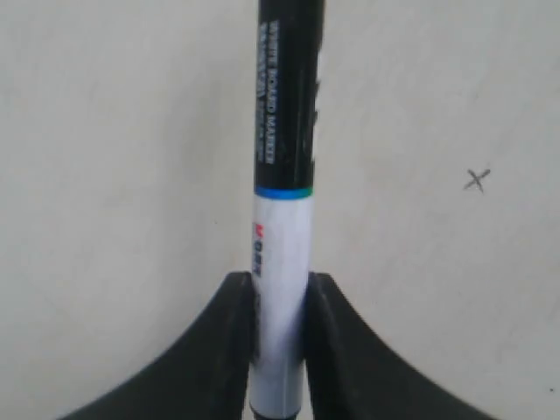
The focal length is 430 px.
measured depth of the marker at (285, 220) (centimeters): 10
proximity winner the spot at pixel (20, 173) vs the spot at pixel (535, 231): spot at pixel (535, 231)
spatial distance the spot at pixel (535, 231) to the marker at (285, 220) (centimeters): 10
